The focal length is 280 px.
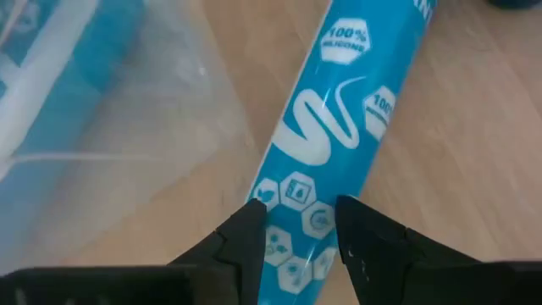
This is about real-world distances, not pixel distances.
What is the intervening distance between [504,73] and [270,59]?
0.417 feet

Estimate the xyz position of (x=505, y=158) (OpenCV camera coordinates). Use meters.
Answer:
(0.120, 0.002, 0.140)

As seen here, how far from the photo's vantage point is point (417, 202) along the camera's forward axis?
0.472ft

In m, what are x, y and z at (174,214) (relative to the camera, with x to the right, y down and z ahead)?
(-0.059, 0.036, 0.163)

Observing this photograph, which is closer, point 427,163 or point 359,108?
point 359,108

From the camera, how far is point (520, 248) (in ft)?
0.44

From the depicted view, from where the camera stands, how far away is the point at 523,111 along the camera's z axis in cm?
14.1

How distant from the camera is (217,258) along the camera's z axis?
60 mm

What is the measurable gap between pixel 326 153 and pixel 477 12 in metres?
0.13

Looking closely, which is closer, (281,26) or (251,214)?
(251,214)

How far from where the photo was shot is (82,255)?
6.65 inches

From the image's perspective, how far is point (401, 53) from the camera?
10.7 centimetres

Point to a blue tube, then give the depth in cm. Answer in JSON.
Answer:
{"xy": [329, 145], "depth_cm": 10.3}

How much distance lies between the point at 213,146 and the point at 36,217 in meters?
0.13

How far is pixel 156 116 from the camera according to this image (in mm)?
172

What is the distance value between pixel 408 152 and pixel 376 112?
55 mm

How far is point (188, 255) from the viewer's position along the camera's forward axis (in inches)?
2.45

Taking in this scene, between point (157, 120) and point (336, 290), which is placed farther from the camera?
point (157, 120)
